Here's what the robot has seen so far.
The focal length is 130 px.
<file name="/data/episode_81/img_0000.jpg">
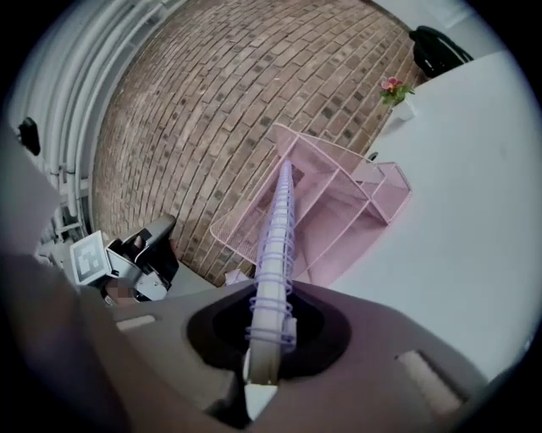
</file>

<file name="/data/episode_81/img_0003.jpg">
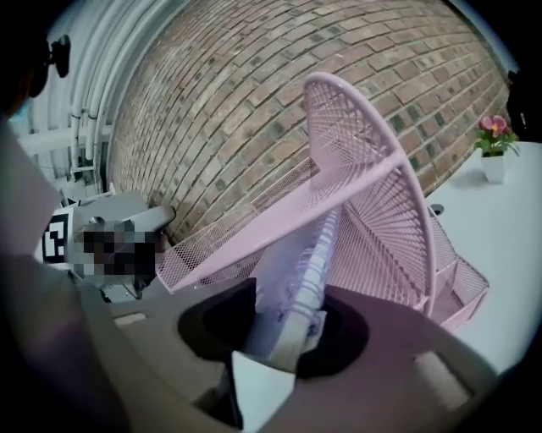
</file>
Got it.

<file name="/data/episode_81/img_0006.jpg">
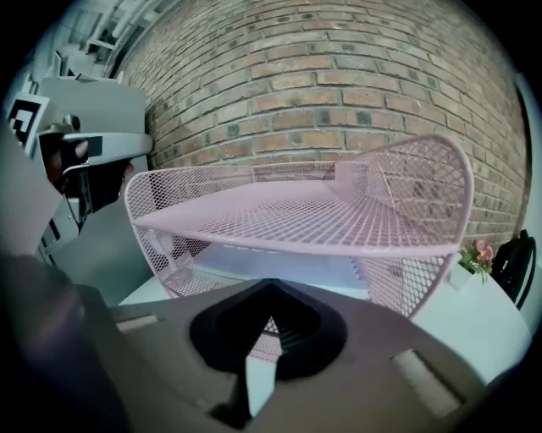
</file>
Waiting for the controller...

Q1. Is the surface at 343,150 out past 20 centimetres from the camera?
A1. Yes

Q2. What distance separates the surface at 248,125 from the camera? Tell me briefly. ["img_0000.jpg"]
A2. The camera sees the surface at 248,125 at a depth of 44.4 centimetres.

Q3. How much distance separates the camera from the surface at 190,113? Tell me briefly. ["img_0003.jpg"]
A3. The surface at 190,113 lies at roughly 35.9 centimetres from the camera.

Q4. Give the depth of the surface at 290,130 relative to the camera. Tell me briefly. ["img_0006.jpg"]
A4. From the lens, the surface at 290,130 is about 29.8 centimetres away.

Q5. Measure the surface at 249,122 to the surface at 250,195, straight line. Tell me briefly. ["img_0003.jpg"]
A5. Measured in 3D, the distance from the surface at 249,122 to the surface at 250,195 is 22.4 centimetres.

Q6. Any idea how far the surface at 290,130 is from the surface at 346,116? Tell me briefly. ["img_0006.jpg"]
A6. The surface at 346,116 lies at a distance from the surface at 290,130 of about 14.9 centimetres.

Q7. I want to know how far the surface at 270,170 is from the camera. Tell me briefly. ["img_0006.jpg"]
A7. The distance between the lens and the surface at 270,170 is 35.1 centimetres.

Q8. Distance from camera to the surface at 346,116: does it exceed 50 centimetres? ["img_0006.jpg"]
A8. No

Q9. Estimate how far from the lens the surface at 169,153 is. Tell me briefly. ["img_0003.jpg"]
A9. The surface at 169,153 is at a depth of 44.7 centimetres.

